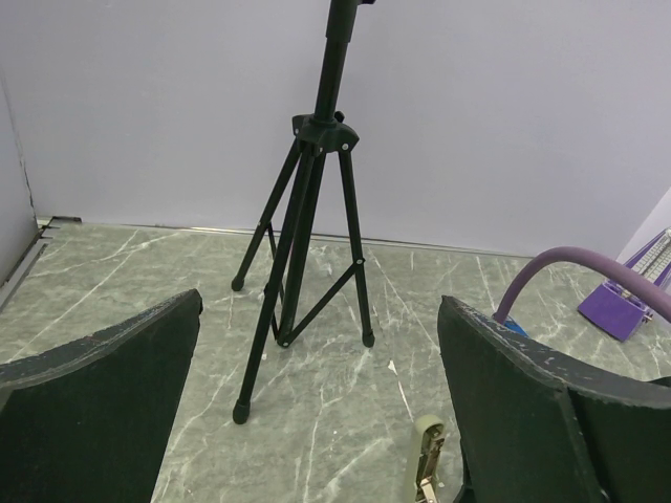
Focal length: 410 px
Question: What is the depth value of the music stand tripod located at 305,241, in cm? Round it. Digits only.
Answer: 46

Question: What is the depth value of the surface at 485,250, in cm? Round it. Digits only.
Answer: 89

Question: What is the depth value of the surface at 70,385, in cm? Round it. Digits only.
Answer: 8

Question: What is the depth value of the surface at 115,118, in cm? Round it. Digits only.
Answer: 62

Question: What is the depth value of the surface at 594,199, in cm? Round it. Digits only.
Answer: 85

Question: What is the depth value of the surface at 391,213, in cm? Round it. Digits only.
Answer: 80

